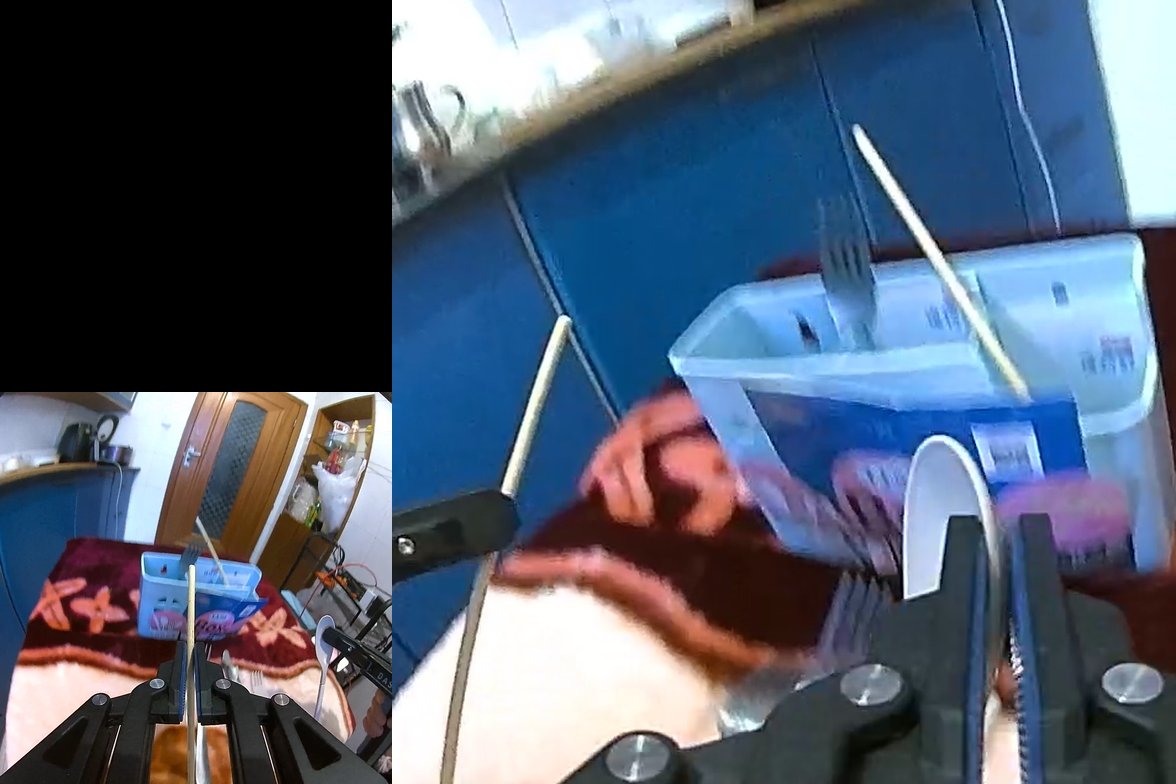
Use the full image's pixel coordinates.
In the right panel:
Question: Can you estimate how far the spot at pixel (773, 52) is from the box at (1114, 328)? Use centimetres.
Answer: Around 79.5 cm.

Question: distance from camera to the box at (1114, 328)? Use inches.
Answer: Somewhere near 10.5 in.

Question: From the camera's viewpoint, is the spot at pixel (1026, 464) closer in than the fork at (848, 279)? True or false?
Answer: true

